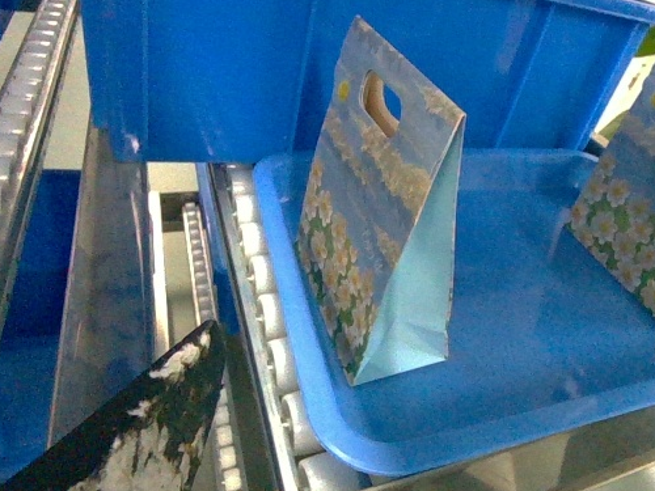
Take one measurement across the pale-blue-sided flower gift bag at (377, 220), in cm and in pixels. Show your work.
True size: about 16.7 cm
Edges: (366, 381), (390, 45)
Size in pixels = sqrt((390 - 366)^2 + (381 - 45)^2) = 337 px
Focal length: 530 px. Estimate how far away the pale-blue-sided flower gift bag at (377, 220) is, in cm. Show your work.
Depth = focal length * true size / size in pixels = 530 * 16.7 / 337 = 26.3 cm
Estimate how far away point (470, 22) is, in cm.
41.6
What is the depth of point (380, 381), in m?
0.279
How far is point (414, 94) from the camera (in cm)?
22.4
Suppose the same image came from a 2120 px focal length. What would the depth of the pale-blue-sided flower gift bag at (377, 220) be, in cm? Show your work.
Depth = focal length * true size / size in pixels = 2120 * 16.7 / 337 = 105.1 cm
